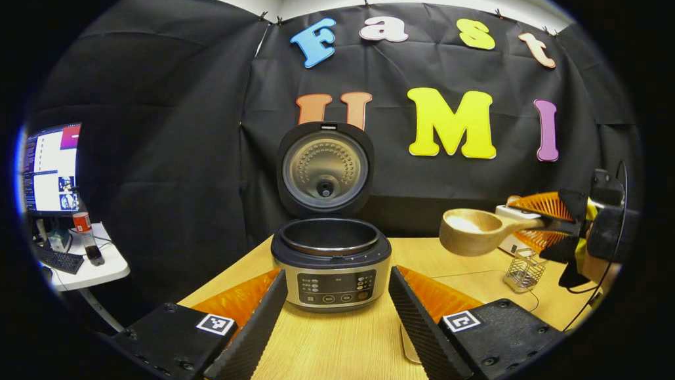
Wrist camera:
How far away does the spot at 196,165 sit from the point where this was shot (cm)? I'd estimate 68.6 cm.
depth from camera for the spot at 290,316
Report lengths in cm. The camera is 28.7 cm from the spot at 290,316.
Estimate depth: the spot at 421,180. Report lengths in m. 0.678 m.
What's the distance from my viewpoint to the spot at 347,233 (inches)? The depth is 16.7 in.
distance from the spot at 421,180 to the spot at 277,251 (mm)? roughly 560 mm
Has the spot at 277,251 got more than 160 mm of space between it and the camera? Yes
